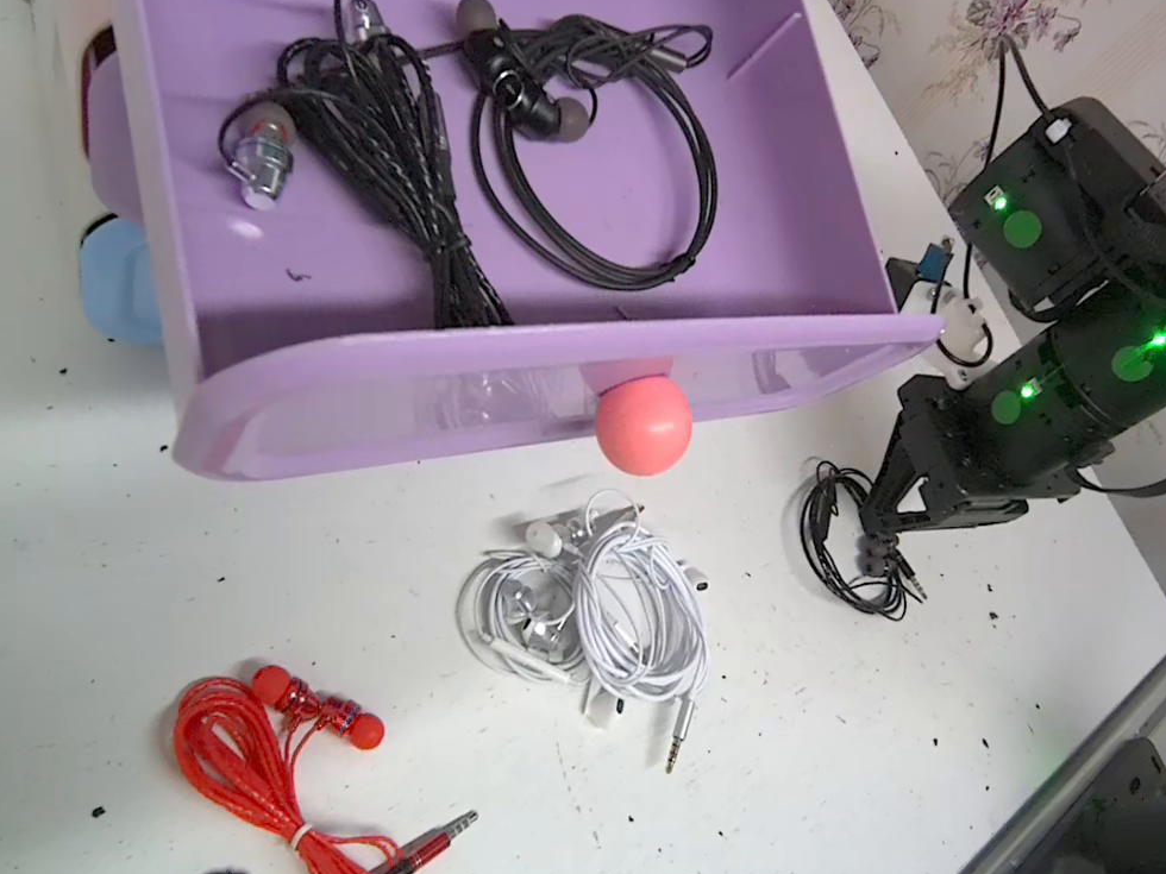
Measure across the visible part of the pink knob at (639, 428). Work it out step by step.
Physical size ≈ 2.3 cm
Opposite edges: (598, 440), (692, 413)
Size in pixels = √((692 - 598)² + (440 - 413)²) = 98 px
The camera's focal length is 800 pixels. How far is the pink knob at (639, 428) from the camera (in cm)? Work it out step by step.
Distance from the camera = focal length · physical size / size in pixels = 800 · 2.3 / 98 = 18.8 cm
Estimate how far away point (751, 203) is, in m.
0.276
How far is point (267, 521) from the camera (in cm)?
30.4
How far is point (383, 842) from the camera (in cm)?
28.0
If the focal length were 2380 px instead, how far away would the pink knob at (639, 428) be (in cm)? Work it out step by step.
Distance from the camera = focal length · physical size / size in pixels = 2380 · 2.3 / 98 = 55.9 cm
